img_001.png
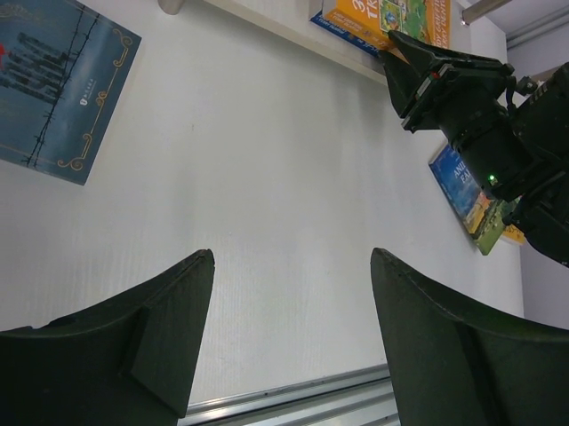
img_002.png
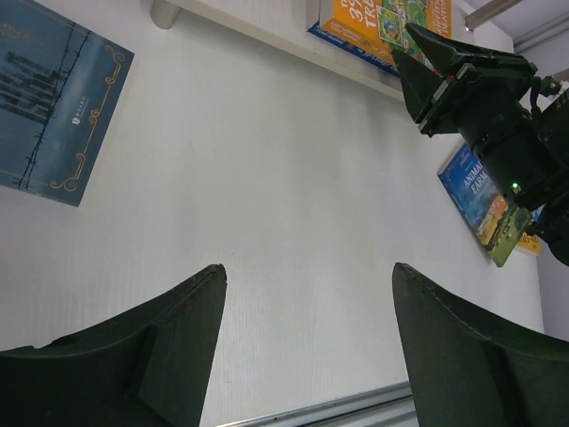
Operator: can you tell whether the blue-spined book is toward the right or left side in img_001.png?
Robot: left
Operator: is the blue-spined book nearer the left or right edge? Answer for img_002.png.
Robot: left
